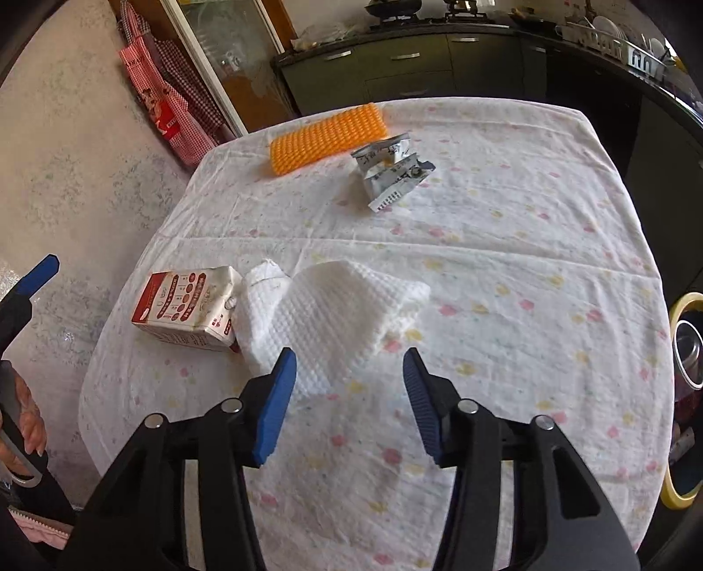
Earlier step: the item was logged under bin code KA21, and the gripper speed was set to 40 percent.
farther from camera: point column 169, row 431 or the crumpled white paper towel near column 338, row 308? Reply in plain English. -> The crumpled white paper towel near column 338, row 308, I'd say.
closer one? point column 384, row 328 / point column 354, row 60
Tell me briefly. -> Looks like point column 384, row 328.
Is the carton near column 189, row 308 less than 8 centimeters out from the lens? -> No
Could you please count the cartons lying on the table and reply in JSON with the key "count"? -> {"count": 1}
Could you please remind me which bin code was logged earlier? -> Bin code KA21.
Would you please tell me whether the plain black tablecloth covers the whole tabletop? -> The tablecloth is actually white with small coloured spots, and it covers the visible tabletop.
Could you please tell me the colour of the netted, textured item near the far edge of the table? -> The netted item is orange.
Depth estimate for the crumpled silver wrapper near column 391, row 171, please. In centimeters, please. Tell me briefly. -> Somewhere near 19.4 centimeters.
